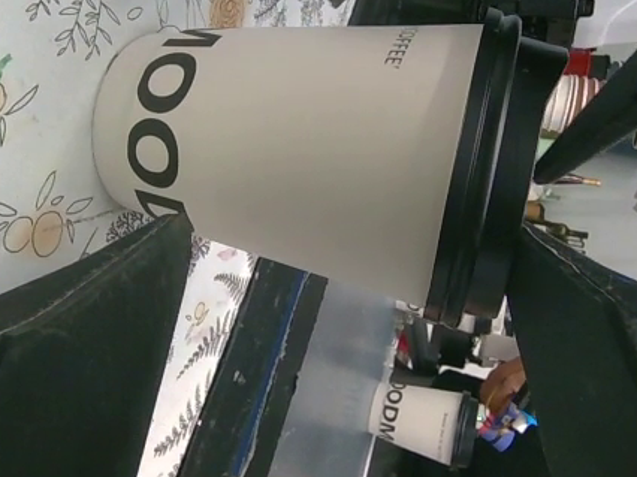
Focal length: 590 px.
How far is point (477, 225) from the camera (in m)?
0.13
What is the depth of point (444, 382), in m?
1.09
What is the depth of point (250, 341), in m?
0.31
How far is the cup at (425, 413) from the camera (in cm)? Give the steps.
Physical size: about 7.6 cm
Edge pixels: (416, 452), (432, 389)
Size in the image = sqrt((432 - 416)^2 + (452 - 389)^2) = 65 px
Distance from the camera = focal length * physical size / size in the image = 590 * 7.6 / 65 = 69.0 cm
